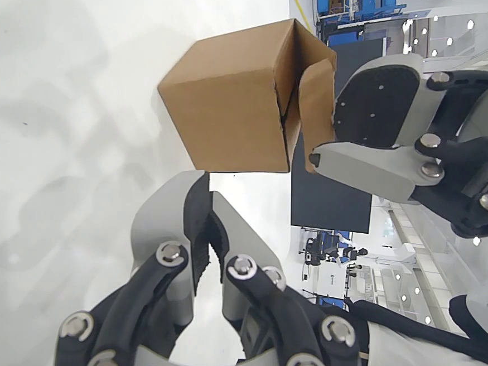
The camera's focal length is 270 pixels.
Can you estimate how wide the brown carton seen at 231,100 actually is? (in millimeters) about 113 millimeters
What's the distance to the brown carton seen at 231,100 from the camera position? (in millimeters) about 174 millimeters
